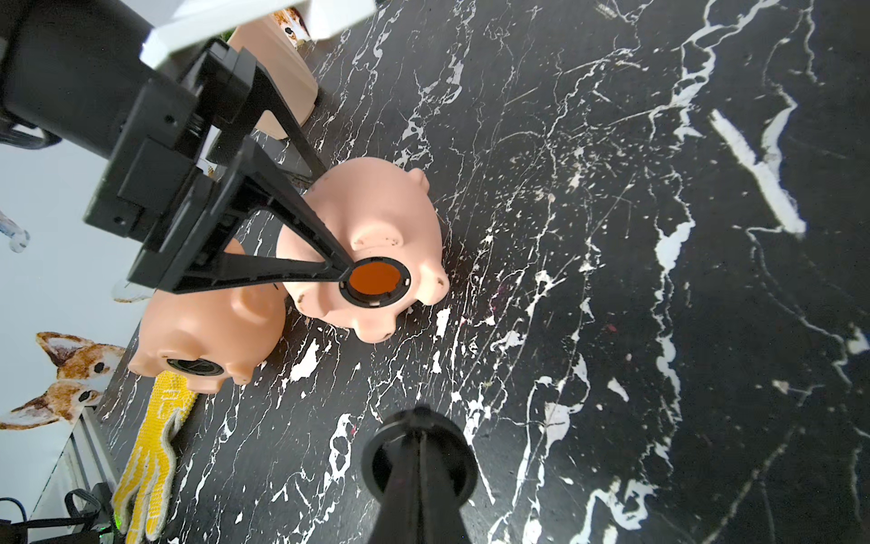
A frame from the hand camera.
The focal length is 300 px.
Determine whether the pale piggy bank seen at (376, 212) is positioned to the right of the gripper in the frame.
No
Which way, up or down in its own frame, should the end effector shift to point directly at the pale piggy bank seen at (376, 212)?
Up
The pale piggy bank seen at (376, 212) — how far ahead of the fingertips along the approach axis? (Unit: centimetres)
Approx. 10.2cm
